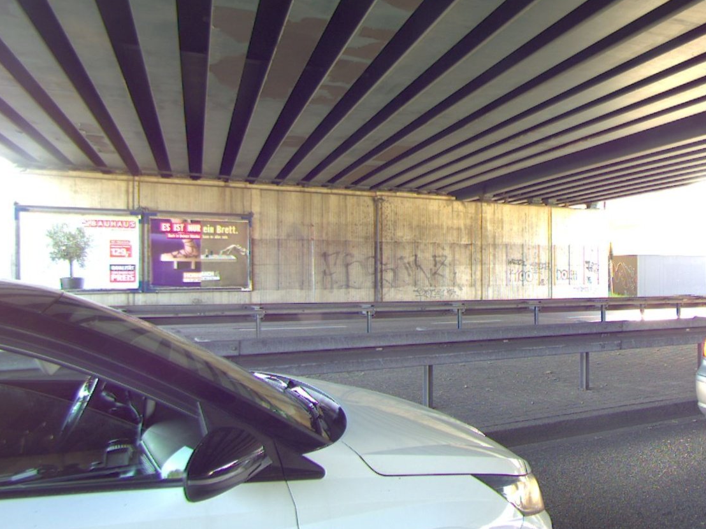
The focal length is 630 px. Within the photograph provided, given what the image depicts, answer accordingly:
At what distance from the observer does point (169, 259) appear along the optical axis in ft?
80.9

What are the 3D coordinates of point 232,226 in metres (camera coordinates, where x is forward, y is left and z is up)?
(25.52, 4.58, 1.45)

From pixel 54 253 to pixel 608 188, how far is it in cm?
2402

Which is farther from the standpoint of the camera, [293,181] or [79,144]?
[293,181]

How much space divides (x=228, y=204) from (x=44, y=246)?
20.5ft

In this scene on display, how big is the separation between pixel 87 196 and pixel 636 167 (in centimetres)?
2037

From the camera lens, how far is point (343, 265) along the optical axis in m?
27.2

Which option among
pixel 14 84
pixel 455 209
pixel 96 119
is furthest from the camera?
pixel 455 209

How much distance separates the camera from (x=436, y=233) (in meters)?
28.9

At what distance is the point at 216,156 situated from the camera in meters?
26.0

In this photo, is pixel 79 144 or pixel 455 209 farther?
pixel 455 209

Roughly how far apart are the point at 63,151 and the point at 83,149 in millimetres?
2032

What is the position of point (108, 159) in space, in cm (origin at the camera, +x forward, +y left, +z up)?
(2377, 846, 357)

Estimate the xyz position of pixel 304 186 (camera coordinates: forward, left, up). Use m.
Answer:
(26.76, 1.92, 3.11)

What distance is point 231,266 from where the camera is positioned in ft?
83.6

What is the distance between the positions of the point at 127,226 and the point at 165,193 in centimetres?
179

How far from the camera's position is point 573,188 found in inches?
1158

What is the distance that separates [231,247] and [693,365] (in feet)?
72.8

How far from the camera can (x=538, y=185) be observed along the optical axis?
94.7 feet

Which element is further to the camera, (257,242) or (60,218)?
(257,242)

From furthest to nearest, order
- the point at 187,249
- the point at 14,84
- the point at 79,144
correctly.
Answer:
the point at 187,249, the point at 79,144, the point at 14,84

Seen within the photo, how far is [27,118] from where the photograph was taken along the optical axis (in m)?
17.5

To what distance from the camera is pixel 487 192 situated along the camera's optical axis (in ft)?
100
